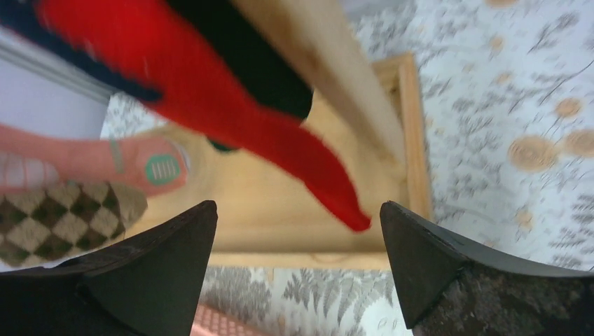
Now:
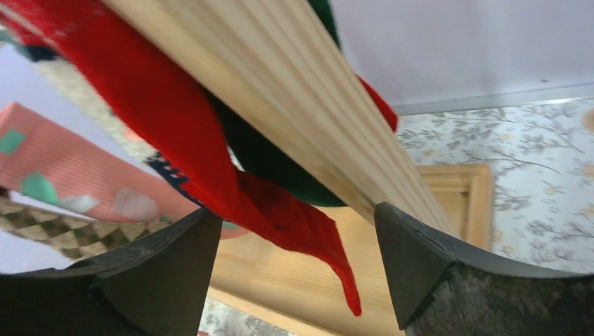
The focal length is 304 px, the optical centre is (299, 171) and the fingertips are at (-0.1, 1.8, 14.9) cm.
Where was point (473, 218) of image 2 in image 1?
[406, 107]
